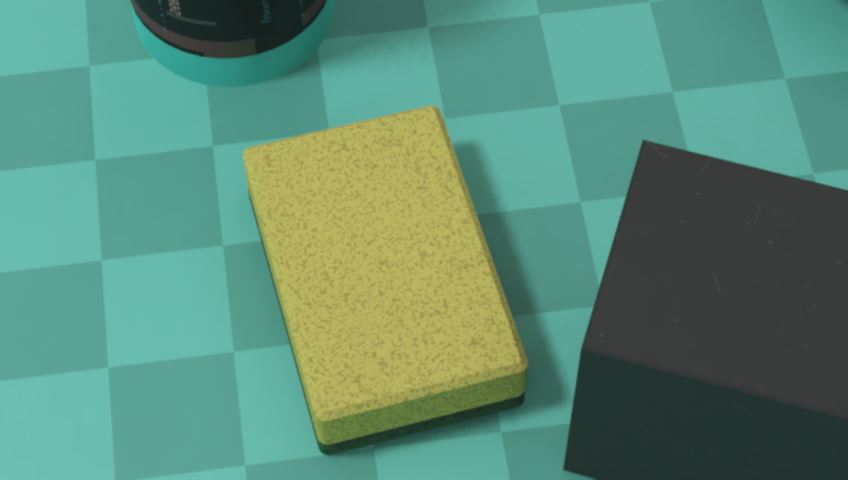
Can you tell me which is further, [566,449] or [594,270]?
[594,270]

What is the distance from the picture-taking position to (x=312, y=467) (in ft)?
1.725

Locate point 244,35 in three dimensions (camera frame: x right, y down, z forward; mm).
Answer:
(-54, -62, 572)

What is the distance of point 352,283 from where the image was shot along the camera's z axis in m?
0.528

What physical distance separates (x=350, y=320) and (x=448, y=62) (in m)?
0.113

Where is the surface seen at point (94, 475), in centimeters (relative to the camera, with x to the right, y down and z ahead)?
(-9.2, 6.6, 52.5)

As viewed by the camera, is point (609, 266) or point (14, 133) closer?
point (609, 266)

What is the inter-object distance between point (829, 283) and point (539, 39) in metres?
0.165

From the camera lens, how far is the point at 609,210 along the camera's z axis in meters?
0.570

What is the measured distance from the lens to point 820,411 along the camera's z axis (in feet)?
1.489

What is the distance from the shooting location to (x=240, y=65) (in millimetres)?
584

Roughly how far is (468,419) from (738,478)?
0.261 feet

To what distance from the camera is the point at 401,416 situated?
518 mm

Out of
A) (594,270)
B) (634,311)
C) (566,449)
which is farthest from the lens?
(594,270)

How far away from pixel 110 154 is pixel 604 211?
15.3cm

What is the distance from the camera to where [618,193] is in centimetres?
57.3

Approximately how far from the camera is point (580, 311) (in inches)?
21.71
